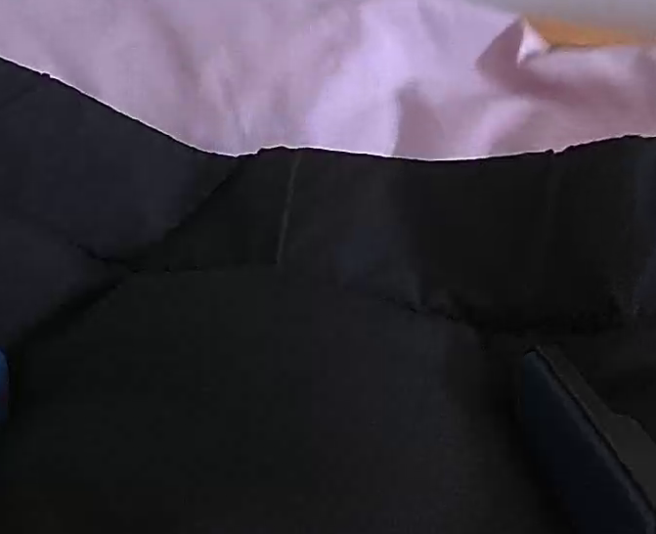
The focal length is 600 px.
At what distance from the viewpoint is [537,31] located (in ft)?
0.77

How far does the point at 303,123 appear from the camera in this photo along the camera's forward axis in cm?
20.6

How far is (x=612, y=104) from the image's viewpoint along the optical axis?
21.1cm

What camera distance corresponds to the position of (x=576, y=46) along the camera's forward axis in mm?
231

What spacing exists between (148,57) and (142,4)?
38 mm

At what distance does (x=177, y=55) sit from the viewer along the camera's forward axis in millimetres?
225

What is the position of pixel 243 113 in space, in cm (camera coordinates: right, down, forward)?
(-3.0, -5.5, 20.9)

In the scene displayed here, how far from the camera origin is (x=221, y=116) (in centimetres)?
20.8

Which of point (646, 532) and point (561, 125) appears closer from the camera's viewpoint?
point (646, 532)

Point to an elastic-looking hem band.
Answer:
(469, 199)

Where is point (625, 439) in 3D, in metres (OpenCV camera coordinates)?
(0.047, 0.028, 0.083)

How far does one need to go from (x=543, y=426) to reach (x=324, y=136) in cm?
13.5

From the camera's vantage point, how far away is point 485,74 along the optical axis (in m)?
0.23

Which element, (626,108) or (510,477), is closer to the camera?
(510,477)

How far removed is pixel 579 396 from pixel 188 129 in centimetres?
16.2

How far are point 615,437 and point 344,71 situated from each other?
0.569 ft

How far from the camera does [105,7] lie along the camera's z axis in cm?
24.2
